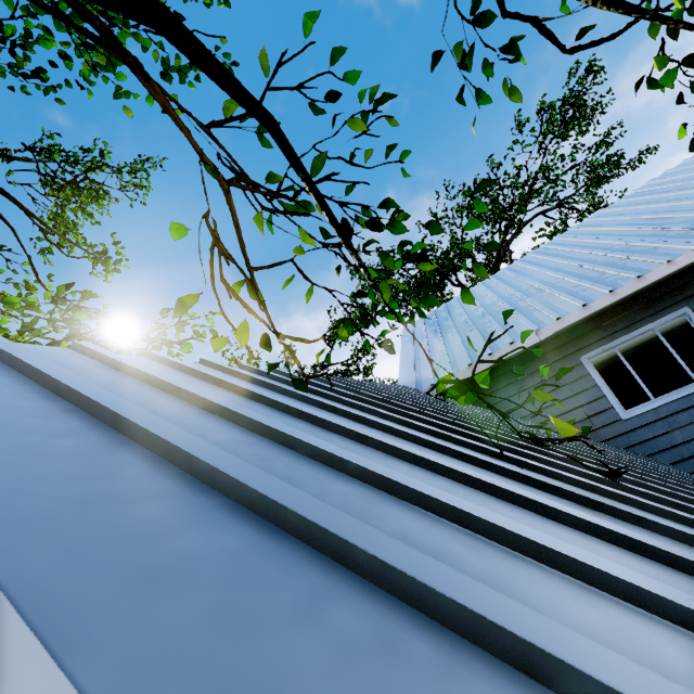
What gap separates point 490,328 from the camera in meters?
8.66

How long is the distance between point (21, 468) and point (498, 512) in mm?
1373

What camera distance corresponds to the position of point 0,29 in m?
5.42

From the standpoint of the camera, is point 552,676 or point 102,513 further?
point 102,513

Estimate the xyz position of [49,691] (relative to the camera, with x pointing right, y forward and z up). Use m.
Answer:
(-0.32, 0.37, -0.37)

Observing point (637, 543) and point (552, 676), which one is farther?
point (637, 543)

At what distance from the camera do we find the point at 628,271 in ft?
22.3

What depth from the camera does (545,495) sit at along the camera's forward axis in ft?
5.54

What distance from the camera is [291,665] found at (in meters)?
0.45

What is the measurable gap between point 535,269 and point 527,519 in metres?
11.0

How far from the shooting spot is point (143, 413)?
3.65ft

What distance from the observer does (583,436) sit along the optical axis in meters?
3.14

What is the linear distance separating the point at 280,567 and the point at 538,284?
1013 centimetres

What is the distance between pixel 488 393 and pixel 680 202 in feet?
21.2

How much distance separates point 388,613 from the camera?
590 mm

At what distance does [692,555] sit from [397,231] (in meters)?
2.08

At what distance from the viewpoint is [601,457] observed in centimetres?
399

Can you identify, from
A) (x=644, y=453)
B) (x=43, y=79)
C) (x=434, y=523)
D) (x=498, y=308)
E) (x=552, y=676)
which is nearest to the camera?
(x=552, y=676)

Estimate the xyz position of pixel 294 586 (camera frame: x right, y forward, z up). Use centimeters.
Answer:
(-9, 59, -41)

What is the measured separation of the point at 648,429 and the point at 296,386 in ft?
24.0

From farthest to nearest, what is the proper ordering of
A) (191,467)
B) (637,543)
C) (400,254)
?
(400,254), (637,543), (191,467)

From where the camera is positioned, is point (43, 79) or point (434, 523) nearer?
point (434, 523)

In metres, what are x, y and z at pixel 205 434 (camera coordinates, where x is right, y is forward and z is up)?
(-0.50, 1.23, -0.31)
